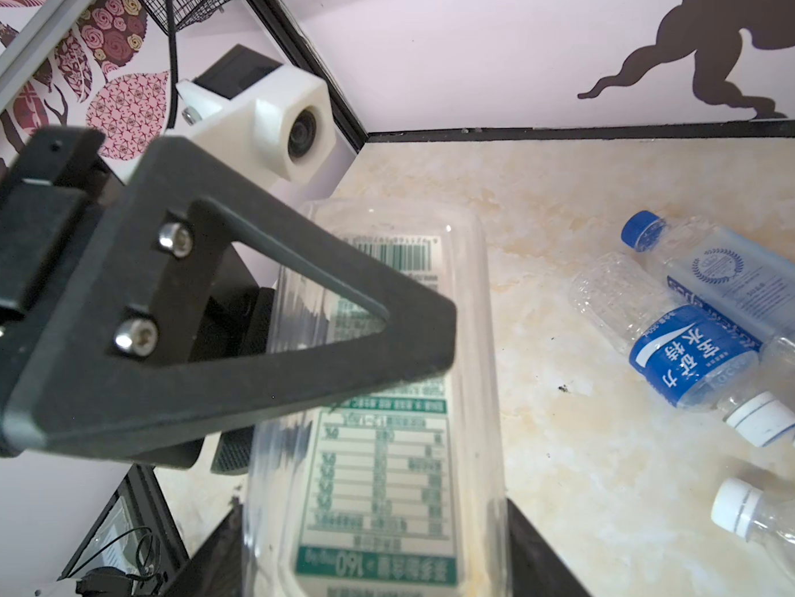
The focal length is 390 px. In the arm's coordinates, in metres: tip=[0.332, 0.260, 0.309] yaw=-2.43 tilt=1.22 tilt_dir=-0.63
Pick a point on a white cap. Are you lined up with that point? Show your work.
White cap: at (739, 497)
Spot straight below the gripper: (366, 521)
Gap right in the image ~ 0.117 m
Gap up in the image ~ 0.041 m
Image right, in the arm's axes = (cos(yaw), sin(yaw)) = (cos(-2.43), sin(-2.43)) = (-0.757, -0.653)
Image up, in the arm's axes = (-sin(yaw), cos(yaw)) = (0.653, -0.757)
Move = gap right * image right + gap up * image up = 0.117 * (-0.757, -0.653) + 0.041 * (0.653, -0.757) = (-0.062, -0.107) m
Target = tip + move = (0.332, 0.260) + (-0.062, -0.107) = (0.270, 0.153) m
Distance to move = sqrt((-0.062)**2 + (-0.107)**2) = 0.124 m
Lined up (within 0.02 m)? 0.124 >= 0.02, so no
